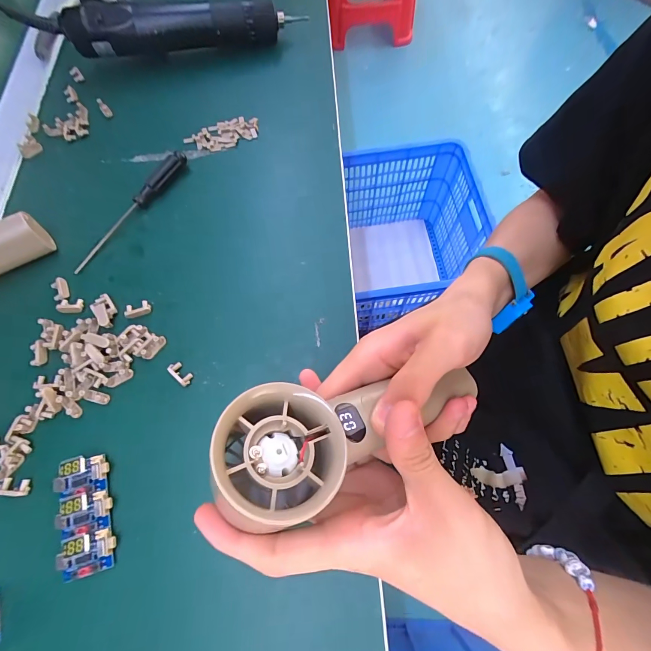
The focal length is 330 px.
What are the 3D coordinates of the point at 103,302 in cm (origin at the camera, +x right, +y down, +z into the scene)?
(-16.9, -1.8, 25.1)

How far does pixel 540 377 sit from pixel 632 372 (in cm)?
11.4

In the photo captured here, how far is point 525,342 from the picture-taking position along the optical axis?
0.334 meters

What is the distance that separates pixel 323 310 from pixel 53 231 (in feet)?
0.786

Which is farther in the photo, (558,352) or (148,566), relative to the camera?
(558,352)

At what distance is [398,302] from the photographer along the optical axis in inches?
31.87

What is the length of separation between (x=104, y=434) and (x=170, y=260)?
13.7 cm

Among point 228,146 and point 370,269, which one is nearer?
point 228,146

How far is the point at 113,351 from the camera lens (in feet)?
0.784

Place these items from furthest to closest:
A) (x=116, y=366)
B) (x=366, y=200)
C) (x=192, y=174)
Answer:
(x=366, y=200)
(x=192, y=174)
(x=116, y=366)

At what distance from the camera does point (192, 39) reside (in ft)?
1.084

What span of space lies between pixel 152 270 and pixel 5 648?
0.243 m

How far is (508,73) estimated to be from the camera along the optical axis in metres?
1.374

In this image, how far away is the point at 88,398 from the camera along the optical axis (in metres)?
0.230

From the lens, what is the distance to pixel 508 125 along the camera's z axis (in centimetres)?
128.4

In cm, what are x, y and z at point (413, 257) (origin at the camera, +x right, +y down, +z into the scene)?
(28.3, -22.0, 106.3)

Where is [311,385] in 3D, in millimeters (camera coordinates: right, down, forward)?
(-8, 37, 204)

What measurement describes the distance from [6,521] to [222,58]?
0.436 metres

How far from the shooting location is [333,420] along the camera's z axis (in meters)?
0.156

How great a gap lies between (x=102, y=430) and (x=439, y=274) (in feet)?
3.319

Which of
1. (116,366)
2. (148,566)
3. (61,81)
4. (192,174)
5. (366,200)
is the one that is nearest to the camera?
(148,566)

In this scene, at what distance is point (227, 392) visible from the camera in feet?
0.767

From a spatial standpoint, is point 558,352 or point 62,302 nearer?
point 62,302
